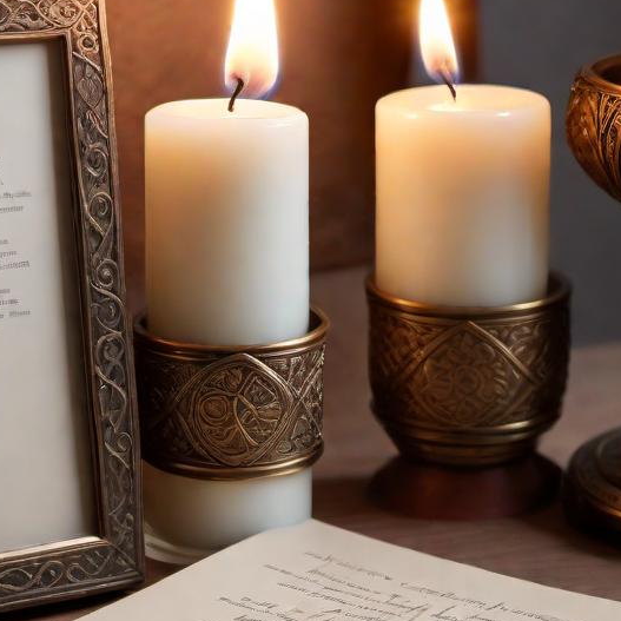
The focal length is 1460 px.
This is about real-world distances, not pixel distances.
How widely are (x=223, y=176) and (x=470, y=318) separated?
6.4 inches

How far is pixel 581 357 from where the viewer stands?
44.3 inches

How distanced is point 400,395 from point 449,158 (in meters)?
0.14

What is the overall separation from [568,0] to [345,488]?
0.42 m

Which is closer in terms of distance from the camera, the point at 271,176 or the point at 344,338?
the point at 271,176

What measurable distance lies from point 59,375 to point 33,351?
0.02 meters

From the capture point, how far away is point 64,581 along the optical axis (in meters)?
0.72

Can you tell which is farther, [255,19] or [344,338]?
[344,338]

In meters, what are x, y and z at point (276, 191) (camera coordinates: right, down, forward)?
(-0.02, -0.06, 0.76)

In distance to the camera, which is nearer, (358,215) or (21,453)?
(21,453)

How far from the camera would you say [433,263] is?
819 millimetres

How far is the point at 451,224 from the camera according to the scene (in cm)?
81

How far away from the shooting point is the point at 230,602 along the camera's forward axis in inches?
27.4

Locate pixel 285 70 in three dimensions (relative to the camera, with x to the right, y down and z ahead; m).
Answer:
(-0.02, -0.17, 1.01)

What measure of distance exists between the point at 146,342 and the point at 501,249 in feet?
0.67

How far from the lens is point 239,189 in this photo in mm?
754

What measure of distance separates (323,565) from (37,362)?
0.18m

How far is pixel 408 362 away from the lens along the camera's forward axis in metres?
0.83

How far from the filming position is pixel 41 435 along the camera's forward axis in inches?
28.4

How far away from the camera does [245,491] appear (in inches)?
30.7

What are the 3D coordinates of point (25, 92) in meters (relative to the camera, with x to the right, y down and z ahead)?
(-0.14, -0.11, 0.70)
